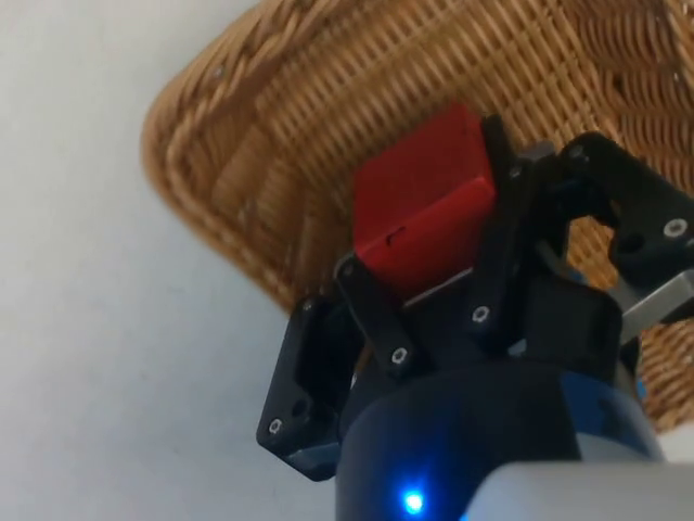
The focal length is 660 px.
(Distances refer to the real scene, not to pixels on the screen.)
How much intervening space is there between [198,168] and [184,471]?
0.277 meters

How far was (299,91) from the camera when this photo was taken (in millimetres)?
278

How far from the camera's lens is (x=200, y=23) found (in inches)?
10.61

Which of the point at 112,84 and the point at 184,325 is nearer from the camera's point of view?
the point at 112,84

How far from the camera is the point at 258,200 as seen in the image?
276 millimetres

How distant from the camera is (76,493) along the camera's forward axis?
1.517 ft

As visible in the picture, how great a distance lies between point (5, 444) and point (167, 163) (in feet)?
0.944

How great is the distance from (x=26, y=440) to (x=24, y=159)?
0.207m

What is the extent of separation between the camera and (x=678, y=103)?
0.822ft

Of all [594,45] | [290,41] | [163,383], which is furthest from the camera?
[163,383]

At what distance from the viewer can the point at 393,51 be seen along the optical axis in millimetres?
270

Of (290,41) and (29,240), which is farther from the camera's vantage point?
(29,240)

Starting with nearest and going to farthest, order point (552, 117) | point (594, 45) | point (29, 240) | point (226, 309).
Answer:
point (594, 45) < point (552, 117) < point (29, 240) < point (226, 309)

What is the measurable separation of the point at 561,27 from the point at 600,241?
11.2 cm

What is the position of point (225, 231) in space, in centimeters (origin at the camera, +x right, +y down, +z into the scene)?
(-4.8, -1.6, 25.3)

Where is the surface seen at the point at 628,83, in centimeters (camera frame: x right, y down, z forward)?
(11.3, -7.6, 26.9)

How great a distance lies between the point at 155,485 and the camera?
0.462 meters

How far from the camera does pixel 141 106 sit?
11.39 inches

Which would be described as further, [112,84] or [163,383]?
[163,383]

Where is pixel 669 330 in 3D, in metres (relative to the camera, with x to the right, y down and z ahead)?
(0.175, 0.032, 0.364)

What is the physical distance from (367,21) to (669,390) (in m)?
0.255

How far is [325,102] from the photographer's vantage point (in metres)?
0.281

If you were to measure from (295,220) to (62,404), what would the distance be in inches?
8.50
